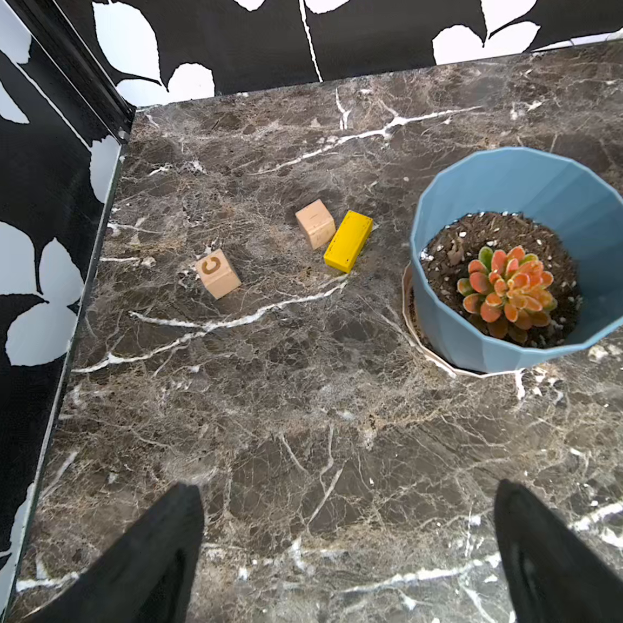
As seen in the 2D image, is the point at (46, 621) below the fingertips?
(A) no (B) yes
(B)
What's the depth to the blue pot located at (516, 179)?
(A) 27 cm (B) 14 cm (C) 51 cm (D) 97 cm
(A)
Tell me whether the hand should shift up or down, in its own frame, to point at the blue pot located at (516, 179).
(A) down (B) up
(B)
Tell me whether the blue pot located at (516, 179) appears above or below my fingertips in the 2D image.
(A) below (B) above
(B)
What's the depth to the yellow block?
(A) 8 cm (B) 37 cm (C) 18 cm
(B)
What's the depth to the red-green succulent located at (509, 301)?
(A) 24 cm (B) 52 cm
(A)
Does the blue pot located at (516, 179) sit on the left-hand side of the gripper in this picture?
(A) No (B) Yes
(A)
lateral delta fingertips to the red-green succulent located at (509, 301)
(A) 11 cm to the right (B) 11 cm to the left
(A)
